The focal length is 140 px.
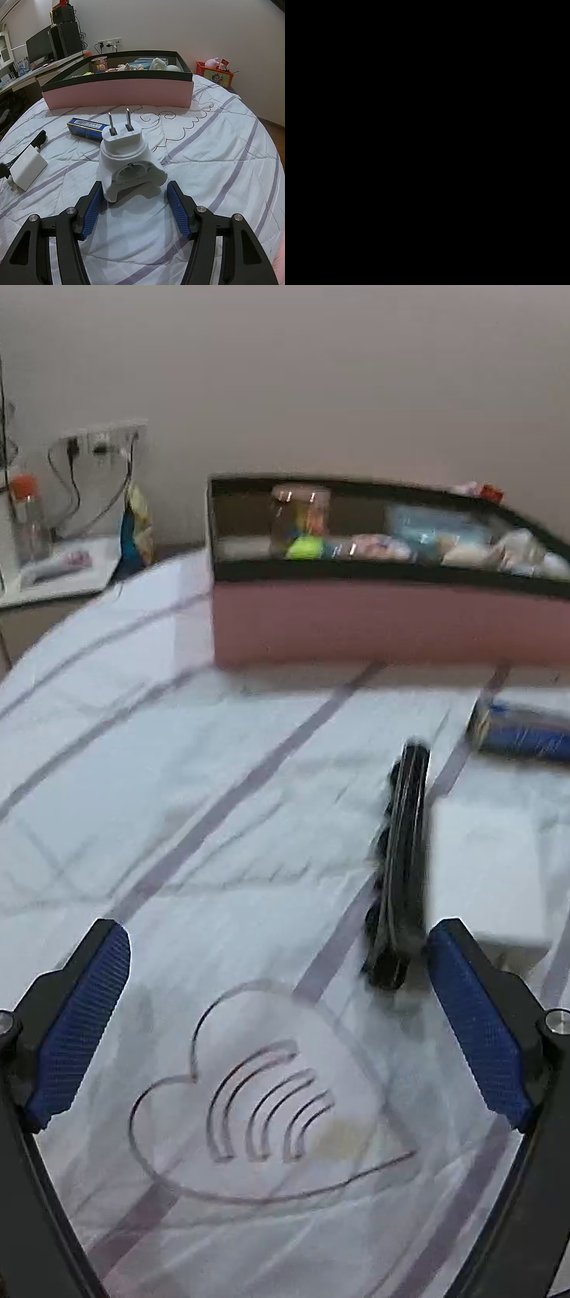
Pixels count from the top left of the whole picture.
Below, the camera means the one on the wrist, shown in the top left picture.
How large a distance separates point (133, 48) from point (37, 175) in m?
1.341

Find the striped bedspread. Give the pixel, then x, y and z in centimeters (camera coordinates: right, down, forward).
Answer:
(214, 154), at (7.9, 1.1, 13.3)

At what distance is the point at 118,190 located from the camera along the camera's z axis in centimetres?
10.0

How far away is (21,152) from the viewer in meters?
0.144

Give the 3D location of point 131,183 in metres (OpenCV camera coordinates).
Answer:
(-0.009, 0.033, 0.106)

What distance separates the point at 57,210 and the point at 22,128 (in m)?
0.211

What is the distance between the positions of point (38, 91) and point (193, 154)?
7.786 ft

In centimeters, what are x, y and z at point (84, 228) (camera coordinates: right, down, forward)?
(-3.2, 4.8, 5.9)

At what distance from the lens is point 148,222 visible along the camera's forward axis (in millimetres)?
91

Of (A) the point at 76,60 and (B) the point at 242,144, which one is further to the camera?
(A) the point at 76,60

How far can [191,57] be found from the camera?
1.039m

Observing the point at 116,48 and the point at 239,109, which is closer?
the point at 239,109

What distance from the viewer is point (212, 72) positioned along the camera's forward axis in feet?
3.027

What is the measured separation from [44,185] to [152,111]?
0.561 ft

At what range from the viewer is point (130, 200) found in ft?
0.346

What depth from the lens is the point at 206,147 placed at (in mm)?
140

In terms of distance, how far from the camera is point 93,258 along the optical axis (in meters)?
0.069
